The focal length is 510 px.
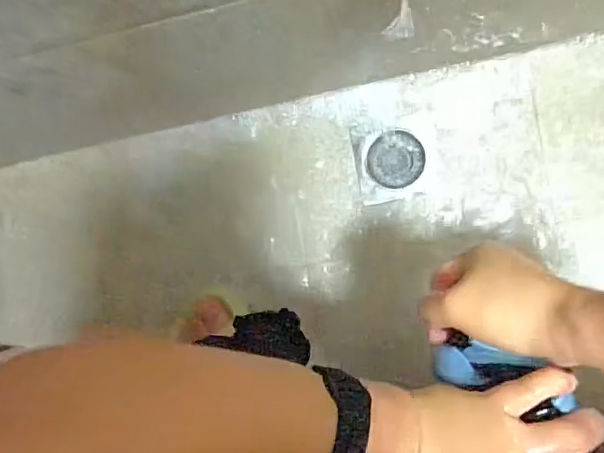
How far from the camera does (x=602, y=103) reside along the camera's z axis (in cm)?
58.3

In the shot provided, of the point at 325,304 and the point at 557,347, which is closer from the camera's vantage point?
the point at 557,347

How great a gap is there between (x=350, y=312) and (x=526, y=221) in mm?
234

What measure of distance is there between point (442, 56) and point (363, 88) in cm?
10.0

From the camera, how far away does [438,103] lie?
613mm

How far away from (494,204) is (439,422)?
14.90 inches

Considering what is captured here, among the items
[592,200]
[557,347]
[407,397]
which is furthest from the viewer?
[592,200]

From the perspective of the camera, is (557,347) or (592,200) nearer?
(557,347)

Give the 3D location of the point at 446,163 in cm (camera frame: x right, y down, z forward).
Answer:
(17.4, -7.6, 61.5)

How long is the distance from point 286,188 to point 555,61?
34.9 cm

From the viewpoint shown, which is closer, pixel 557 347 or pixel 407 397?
pixel 557 347

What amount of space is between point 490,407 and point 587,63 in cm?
47.4

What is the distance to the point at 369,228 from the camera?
629 millimetres

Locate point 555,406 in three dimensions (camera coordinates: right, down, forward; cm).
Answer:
(14.1, 10.0, 28.4)

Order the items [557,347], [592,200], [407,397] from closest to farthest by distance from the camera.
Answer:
[557,347] → [407,397] → [592,200]

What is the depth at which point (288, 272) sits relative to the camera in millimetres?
642

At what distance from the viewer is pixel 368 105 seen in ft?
2.04

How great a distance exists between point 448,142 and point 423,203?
0.258 feet

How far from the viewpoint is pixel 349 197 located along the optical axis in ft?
2.07

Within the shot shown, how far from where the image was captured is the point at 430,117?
615 mm

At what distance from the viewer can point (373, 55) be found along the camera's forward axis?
0.62 m

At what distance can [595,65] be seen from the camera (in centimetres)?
58.6

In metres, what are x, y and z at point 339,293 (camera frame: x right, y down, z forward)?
(0.047, 0.083, 0.637)
